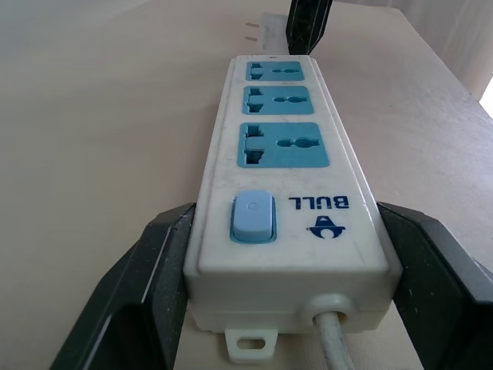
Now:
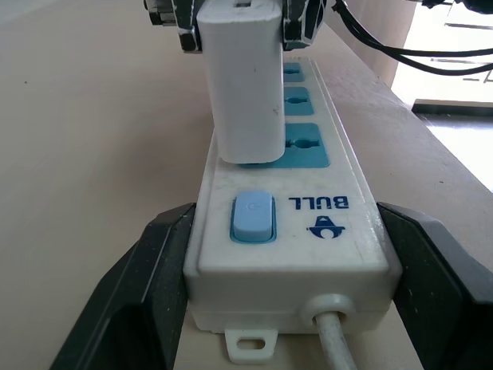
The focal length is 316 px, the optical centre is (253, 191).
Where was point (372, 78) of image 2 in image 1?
[463, 94]
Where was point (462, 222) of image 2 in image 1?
out of view
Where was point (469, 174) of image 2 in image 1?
out of view
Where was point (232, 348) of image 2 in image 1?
moved
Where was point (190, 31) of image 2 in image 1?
moved
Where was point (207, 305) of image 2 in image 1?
on the gripper
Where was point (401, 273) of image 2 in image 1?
on the gripper
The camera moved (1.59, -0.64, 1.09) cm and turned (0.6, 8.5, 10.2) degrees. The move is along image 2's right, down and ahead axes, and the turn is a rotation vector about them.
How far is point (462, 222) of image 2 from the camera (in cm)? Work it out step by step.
Same point in image 1: out of view, so can't triangulate
Depth ≈ 14.7 cm
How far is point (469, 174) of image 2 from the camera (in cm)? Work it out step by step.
Same point in image 1: out of view, so can't triangulate
Depth ≈ 17.5 cm
